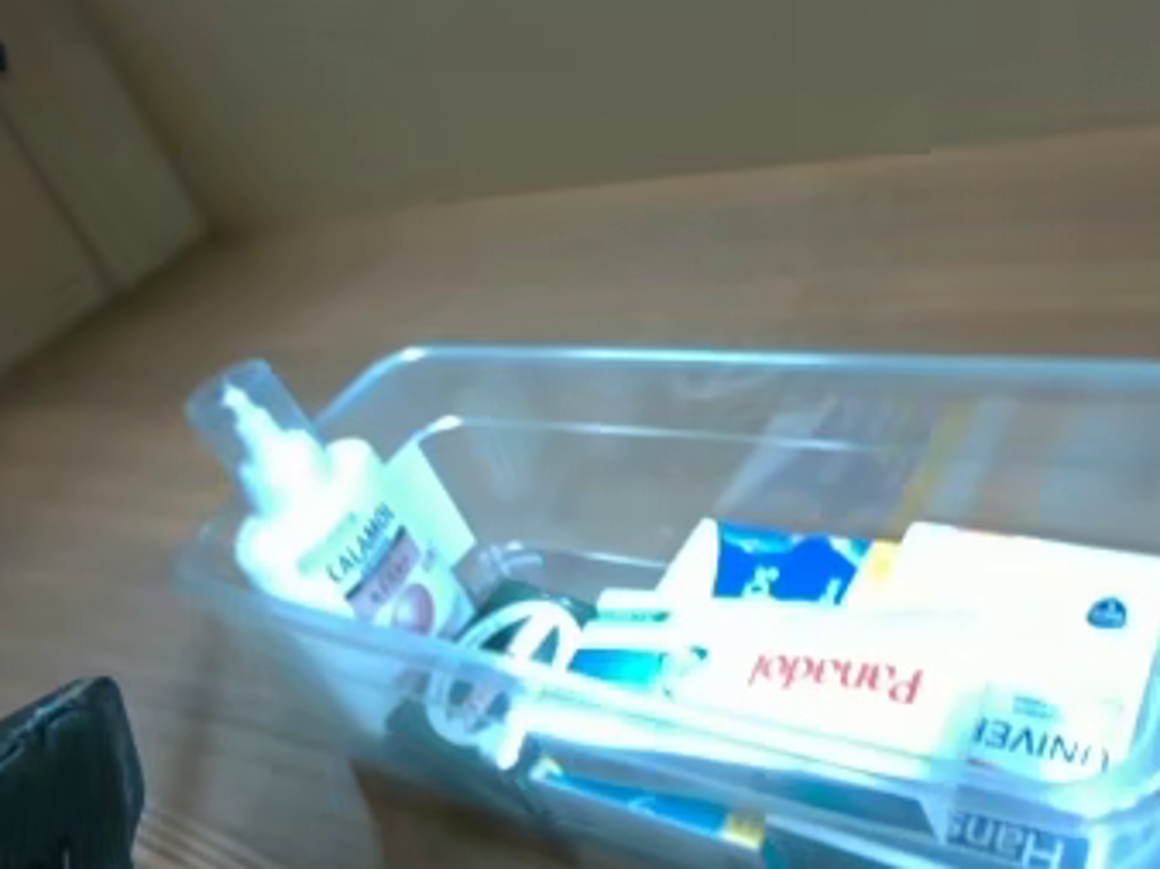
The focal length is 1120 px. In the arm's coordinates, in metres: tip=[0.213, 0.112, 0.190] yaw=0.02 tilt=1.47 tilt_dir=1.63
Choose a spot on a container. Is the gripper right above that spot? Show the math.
Container: at (567, 451)
Going straight down, the gripper lands: below the picture
Error right in the picture ≈ -0.109 m
Error up in the picture ≈ 0.286 m
Picture right, in the arm's axes = (cos(yaw), sin(yaw)) = (cos(0.02), sin(0.02)) = (1.000, 0.020)
Picture up, in the arm's axes = (-sin(yaw), cos(yaw)) = (-0.020, 1.000)
Move = error right × picture right + error up × picture up = -0.109 × (1.000, 0.020) + 0.286 × (-0.020, 1.000) = (-0.115, 0.284) m
Goal = tip + move = (0.213, 0.112) + (-0.115, 0.284) = (0.098, 0.396) m
Length of the move = √((-0.115)² + 0.284²) = 0.306 m
Lined up (within 0.02 m)? 0.306 ≥ 0.02, so no
